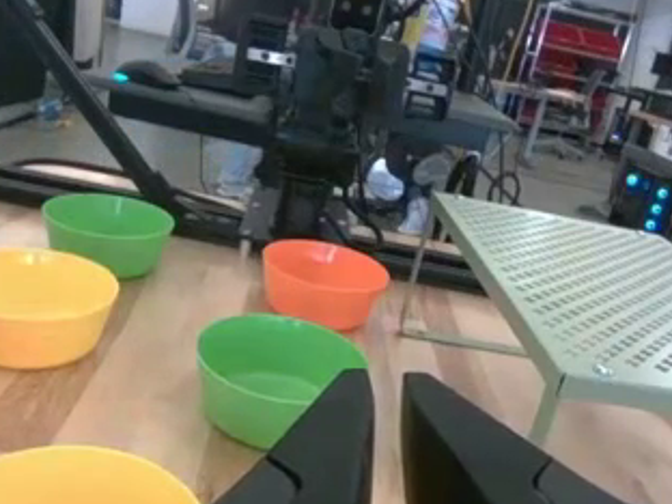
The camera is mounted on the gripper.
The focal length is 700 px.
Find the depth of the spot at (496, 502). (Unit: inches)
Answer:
2.6 in
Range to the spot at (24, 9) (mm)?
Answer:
703 mm
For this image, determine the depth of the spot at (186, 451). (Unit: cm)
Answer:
42.4 cm
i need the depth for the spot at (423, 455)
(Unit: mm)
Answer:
89 mm
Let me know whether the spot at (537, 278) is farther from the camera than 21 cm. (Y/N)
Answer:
Y
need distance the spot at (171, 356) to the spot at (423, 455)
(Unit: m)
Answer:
0.461 m
